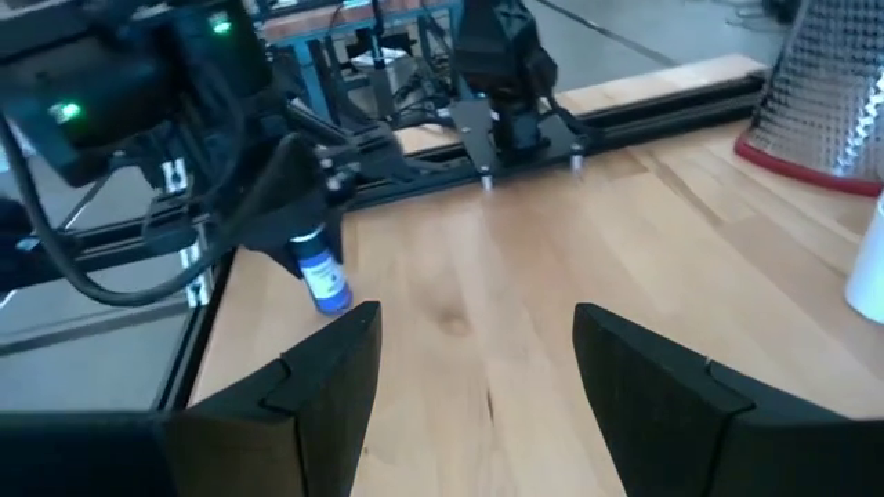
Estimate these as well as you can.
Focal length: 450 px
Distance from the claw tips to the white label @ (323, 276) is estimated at 29 cm.
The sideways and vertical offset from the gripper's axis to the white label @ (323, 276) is 11 cm left and 10 cm down.
